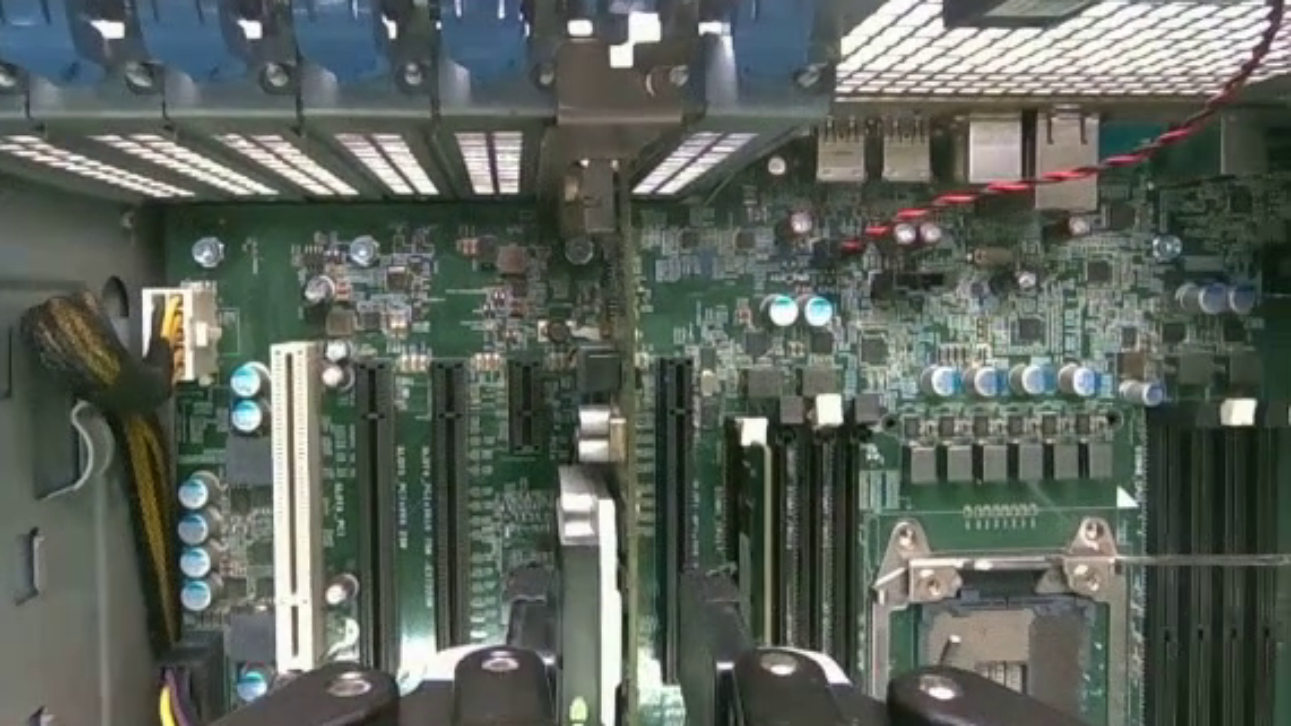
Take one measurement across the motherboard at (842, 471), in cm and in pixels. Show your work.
Physical size ~ 31.1 cm
Opposite edges: (179, 502), (1279, 452)
Size in pixels = sqrt((1279 - 179)**2 + (502 - 452)**2) = 1101 px
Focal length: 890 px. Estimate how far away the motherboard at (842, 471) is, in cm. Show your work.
Depth = focal length * physical size / size in pixels = 890 * 31.1 / 1101 = 25.1 cm
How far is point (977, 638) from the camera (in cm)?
25.3
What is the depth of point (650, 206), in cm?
24.8
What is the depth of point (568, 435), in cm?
24.7
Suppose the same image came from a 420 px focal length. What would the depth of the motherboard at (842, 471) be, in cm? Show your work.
Depth = focal length * physical size / size in pixels = 420 * 31.1 / 1101 = 11.9 cm
